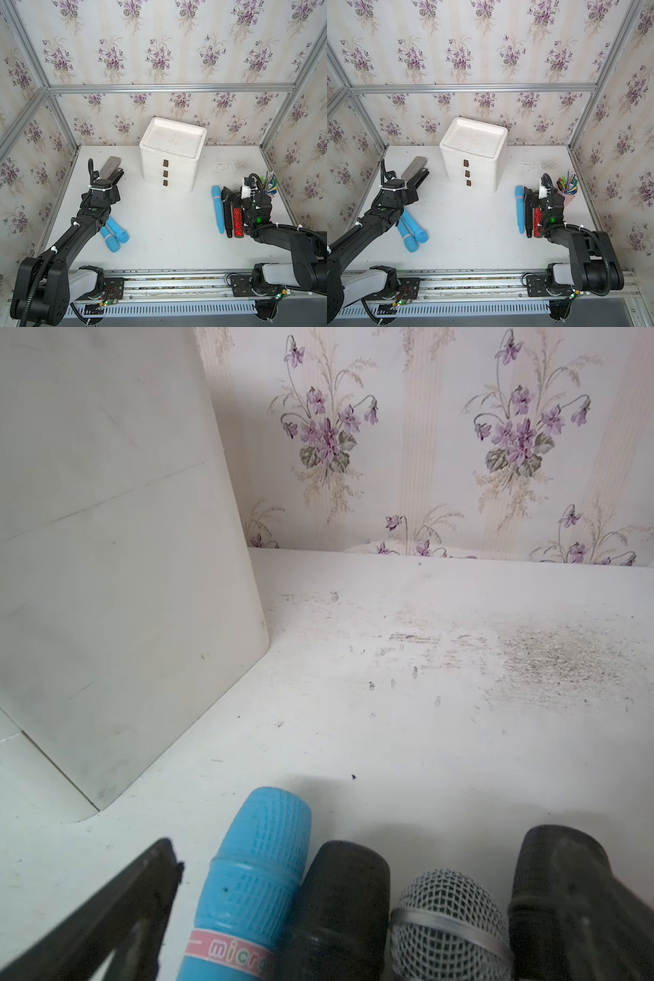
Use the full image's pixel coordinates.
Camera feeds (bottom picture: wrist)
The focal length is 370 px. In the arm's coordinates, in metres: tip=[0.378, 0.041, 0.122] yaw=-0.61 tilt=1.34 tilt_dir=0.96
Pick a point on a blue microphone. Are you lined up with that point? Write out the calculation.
Blue microphone: pixel (253, 871)
Spot straight below the gripper: (367, 954)
Gap right in the picture ~ -0.051 m
Gap up in the picture ~ 0.027 m
Picture right, in the arm's axes = (cos(yaw), sin(yaw)) = (cos(-0.61), sin(-0.61)) = (0.820, -0.573)
Picture up, in the arm's axes = (-sin(yaw), cos(yaw)) = (0.573, 0.820)
Move = gap right * picture right + gap up * picture up = -0.051 * (0.820, -0.573) + 0.027 * (0.573, 0.820) = (-0.026, 0.051) m
New position = tip + move = (0.378, 0.041) + (-0.026, 0.051) = (0.352, 0.092) m
Distance to move = sqrt((-0.026)**2 + 0.051**2) = 0.057 m
Lined up (within 0.02 m)? 0.057 >= 0.02, so no
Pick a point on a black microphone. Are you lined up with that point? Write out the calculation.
Black microphone: pixel (342, 892)
Spot straight below the gripper: (367, 954)
Gap right in the picture ~ -0.011 m
Gap up in the picture ~ 0.019 m
Picture right, in the arm's axes = (cos(yaw), sin(yaw)) = (cos(-0.61), sin(-0.61)) = (0.820, -0.573)
Picture up, in the arm's axes = (-sin(yaw), cos(yaw)) = (0.573, 0.820)
Move = gap right * picture right + gap up * picture up = -0.011 * (0.820, -0.573) + 0.019 * (0.573, 0.820) = (0.002, 0.022) m
New position = tip + move = (0.378, 0.041) + (0.002, 0.022) = (0.380, 0.063) m
Distance to move = sqrt(0.002**2 + 0.022**2) = 0.022 m
Lined up (within 0.02 m)? 0.022 >= 0.02, so no
